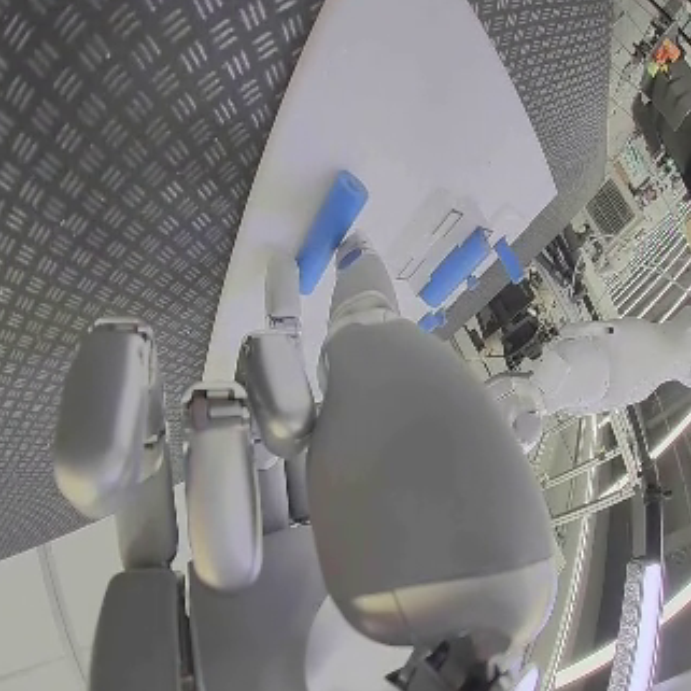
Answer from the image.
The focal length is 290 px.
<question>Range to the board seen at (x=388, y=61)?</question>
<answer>8.0 cm</answer>
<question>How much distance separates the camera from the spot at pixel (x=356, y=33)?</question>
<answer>6.8 cm</answer>
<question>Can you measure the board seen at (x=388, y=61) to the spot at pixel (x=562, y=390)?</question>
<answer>42.0 cm</answer>
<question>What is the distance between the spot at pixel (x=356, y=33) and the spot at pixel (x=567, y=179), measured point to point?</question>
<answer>38.9 cm</answer>
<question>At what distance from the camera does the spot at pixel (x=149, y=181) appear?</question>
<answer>7.3 cm</answer>
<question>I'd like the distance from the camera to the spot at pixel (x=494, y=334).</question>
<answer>194.3 cm</answer>
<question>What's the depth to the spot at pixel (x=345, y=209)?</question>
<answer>10.6 cm</answer>
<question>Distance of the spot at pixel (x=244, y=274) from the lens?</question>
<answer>12.7 cm</answer>
